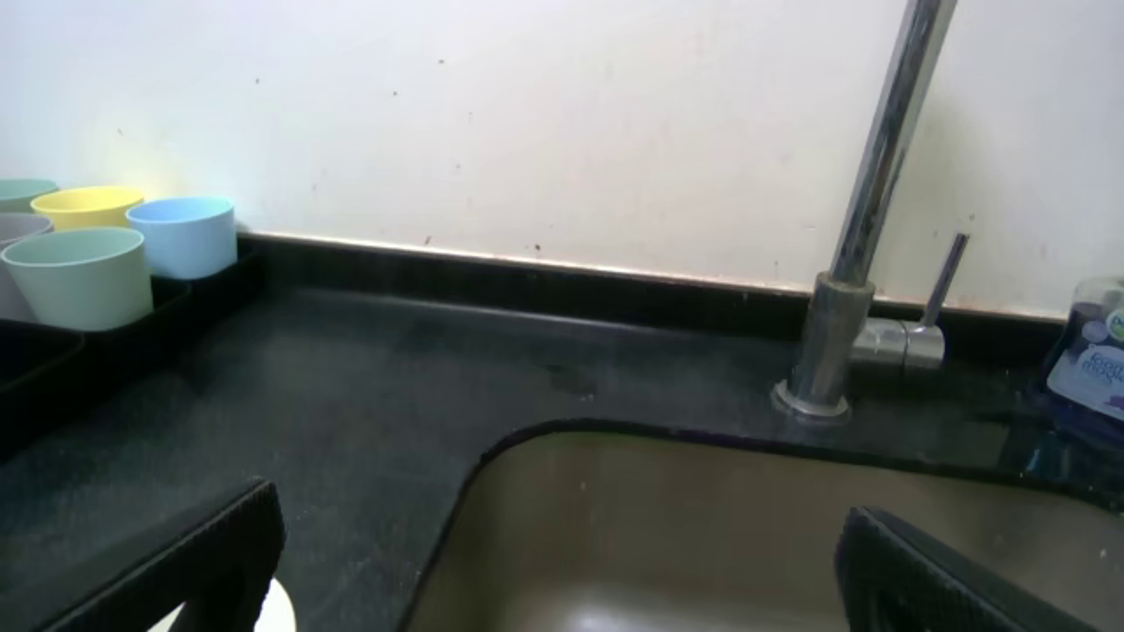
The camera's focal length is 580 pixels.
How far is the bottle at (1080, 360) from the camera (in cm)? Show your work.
Real size ≈ 10.9 cm
Edge pixels: (1080, 283), (1080, 438)
Apparent size = 438 - 283 = 155 px
Depth = focal length * real size / apparent size = 580 * 10.9 / 155 = 40.8 cm
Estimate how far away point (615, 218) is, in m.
0.481
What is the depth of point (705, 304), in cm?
48.2
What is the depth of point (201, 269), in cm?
46.5
